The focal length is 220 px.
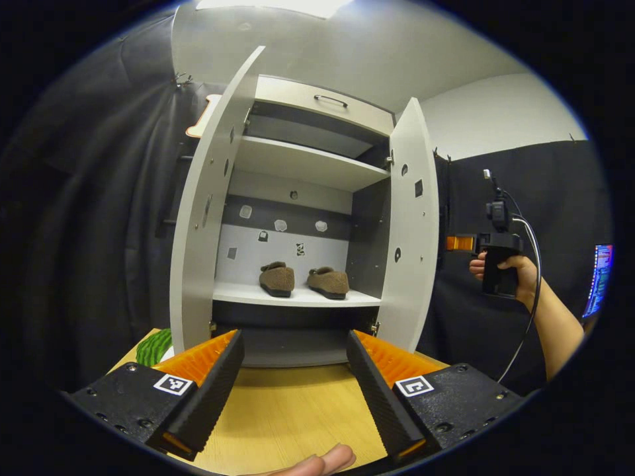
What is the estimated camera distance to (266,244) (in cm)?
73.5

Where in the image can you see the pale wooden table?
(284, 416)

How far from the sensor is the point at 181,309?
7.76 inches

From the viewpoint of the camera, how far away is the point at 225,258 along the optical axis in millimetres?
683

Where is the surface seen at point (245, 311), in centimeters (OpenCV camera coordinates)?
(-24.2, 28.3, 64.9)

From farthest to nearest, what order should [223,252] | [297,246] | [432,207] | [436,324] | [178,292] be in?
[436,324] → [297,246] → [223,252] → [432,207] → [178,292]

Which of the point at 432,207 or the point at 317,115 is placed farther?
the point at 317,115

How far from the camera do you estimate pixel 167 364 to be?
0.226 ft

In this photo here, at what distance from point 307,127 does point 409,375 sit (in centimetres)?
76.0

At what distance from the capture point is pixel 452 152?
1.177m

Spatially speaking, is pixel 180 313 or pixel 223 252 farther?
pixel 223 252

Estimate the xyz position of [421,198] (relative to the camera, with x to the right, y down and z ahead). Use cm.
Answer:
(25.0, -10.8, 45.7)

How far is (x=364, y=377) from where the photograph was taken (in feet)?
0.303

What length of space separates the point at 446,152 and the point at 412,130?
1081mm

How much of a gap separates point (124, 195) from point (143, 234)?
192 millimetres

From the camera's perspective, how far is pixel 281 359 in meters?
0.472

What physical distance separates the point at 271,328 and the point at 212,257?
42.8 cm

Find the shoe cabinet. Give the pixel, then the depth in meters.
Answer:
(297,198), 0.775 meters

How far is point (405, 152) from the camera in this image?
0.528m
